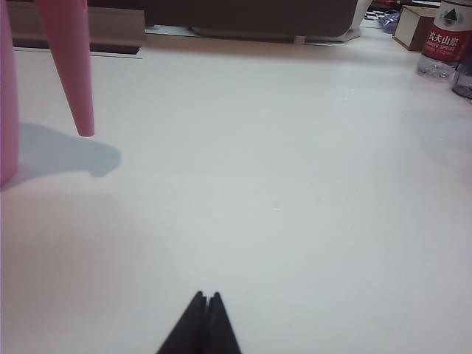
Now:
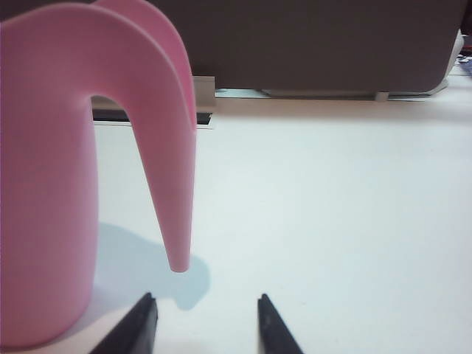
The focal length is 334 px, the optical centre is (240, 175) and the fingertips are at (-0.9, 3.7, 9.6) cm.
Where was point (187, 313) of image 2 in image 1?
[99, 179]
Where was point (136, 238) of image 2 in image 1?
[56, 133]
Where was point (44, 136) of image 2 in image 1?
out of view
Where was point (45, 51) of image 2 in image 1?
out of view
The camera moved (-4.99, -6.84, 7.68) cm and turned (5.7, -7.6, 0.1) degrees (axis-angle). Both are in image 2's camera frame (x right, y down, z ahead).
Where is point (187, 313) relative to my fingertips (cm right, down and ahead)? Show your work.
Match in image 1: (99, 179)
Lens distortion: small
With the camera's turn undone = (99, 179) rotated by (-5.7, 7.6, -0.1) degrees = (148, 212)
Shift in y = 212 - 313 = -101 px
Pixels from centre = 212 - 175 = 37 px
Depth = (focal length * move down - pixels from centre * move ahead) / shift = (334 * (-6.84) - 37 * 7.68) / (-101) = (-2284.56 - 284.16) / (-101) = -2568.72 / (-101) = 25.4 cm
Right of the camera = (x - centre x) * depth / focal length = (187 - 240) * 25.4 / 334 = -4.0 cm
Down from the camera = (y - centre y) * depth / focal length = (313 - 175) * 25.4 / 334 = 10.5 cm
Offset = (right, down, depth) - fingertips = (-4.0, 10.5, 25.4) - (-0.9, 3.7, 9.6) = (-3.1, 6.8, 15.8) cm
Between the fingers? no
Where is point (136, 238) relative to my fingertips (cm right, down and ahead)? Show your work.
Match in image 1: (56, 133)
Lens distortion: small
With the camera's turn undone = (56, 133) rotated by (-5.7, 7.6, -0.1) degrees = (111, 168)
Shift in y = 168 - 238 = -70 px
Pixels from centre = 168 - 175 = -7 px
Depth = (focal length * move down - pixels from centre * move ahead) / shift = (334 * (-6.84) - (-7) * 7.68) / (-70) = (-2284.56 - (-53.76)) / (-70) = -2230.8 / (-70) = 31.9 cm
Right of the camera = (x - centre x) * depth / focal length = (136 - 240) * 31.9 / 334 = -9.9 cm
Down from the camera = (y - centre y) * depth / focal length = (238 - 175) * 31.9 / 334 = 6.0 cm
Offset = (right, down, depth) - fingertips = (-9.9, 6.0, 31.9) - (-0.9, 3.7, 9.6) = (-9.0, 2.3, 22.3) cm
Between the fingers? no
